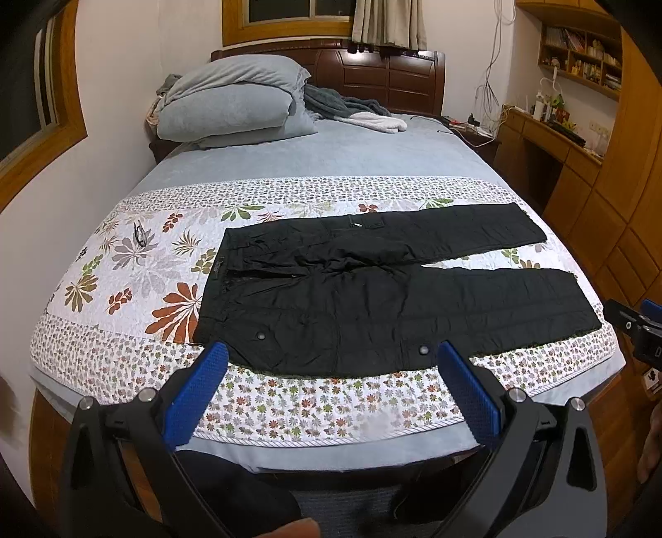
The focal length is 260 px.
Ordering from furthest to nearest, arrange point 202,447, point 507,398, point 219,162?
point 219,162
point 202,447
point 507,398

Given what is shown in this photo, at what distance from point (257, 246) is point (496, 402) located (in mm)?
565

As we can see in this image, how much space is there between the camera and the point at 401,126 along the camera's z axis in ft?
4.038

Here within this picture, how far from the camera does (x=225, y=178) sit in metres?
0.854

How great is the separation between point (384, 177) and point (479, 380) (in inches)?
34.78

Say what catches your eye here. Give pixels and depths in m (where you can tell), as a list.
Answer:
- crumpled blanket (352, 110): 1.291 m
- white wall (50, 215)
- floral quilt (137, 269): 0.512 m

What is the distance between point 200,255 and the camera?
22.35 inches

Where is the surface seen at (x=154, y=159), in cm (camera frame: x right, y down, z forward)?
(-145.0, -91.6, 154.7)

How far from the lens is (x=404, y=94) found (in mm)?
1546

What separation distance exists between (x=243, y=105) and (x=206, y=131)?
223 millimetres

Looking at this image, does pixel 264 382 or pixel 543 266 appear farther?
pixel 543 266

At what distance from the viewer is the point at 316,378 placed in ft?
1.229

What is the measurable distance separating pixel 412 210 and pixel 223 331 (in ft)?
1.965

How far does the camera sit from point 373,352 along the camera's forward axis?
0.398 meters

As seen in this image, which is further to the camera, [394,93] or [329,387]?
[394,93]

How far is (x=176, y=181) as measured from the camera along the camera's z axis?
2.805 feet

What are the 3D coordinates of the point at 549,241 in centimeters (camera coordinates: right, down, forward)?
(73.3, -10.6, 62.4)

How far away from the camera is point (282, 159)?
3.165 feet
